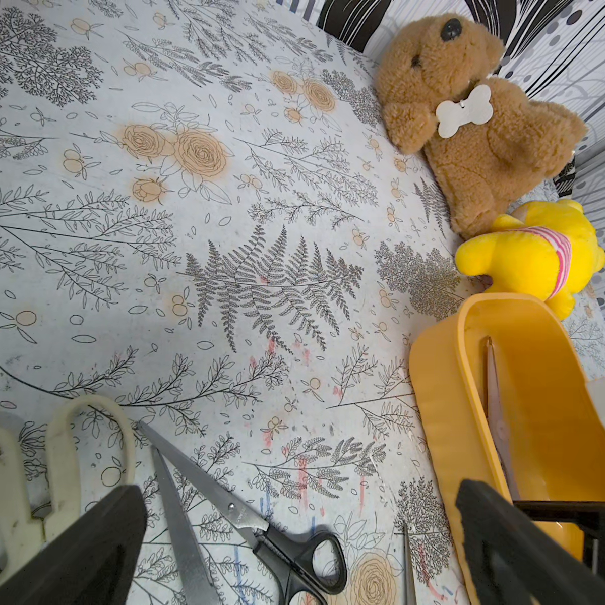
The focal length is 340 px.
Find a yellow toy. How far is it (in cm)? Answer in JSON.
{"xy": [538, 253], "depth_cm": 32.3}
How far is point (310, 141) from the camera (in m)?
0.332
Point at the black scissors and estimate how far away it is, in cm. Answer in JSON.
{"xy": [283, 553], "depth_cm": 19.7}
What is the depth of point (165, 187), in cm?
24.2
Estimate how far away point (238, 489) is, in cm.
20.1
